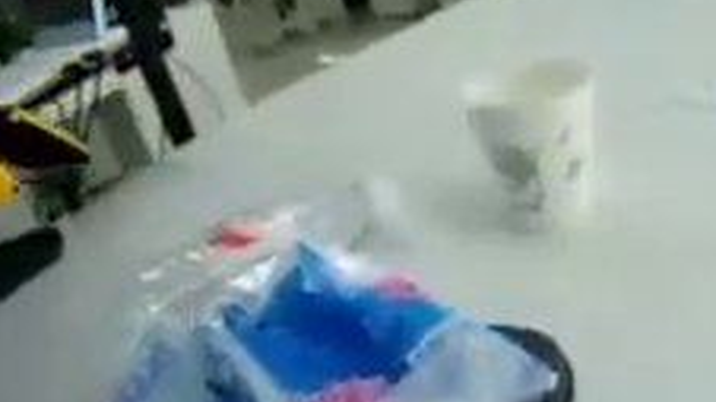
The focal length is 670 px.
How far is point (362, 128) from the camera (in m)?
0.591
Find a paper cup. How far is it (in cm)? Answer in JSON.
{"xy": [533, 115], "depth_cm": 33.3}
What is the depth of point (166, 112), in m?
0.773
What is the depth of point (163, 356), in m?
0.293
